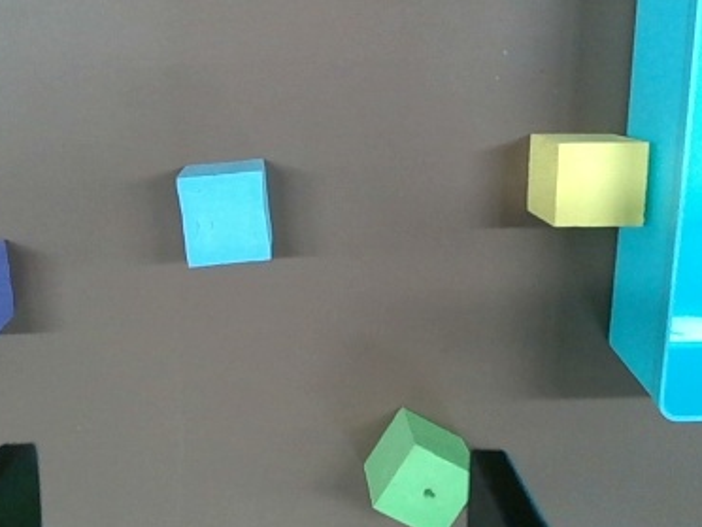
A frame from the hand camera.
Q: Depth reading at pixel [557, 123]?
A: 553mm.
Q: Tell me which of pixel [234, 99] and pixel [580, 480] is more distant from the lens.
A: Pixel [580, 480].
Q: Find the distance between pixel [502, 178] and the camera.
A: 560mm.
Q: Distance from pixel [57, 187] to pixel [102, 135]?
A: 53mm.
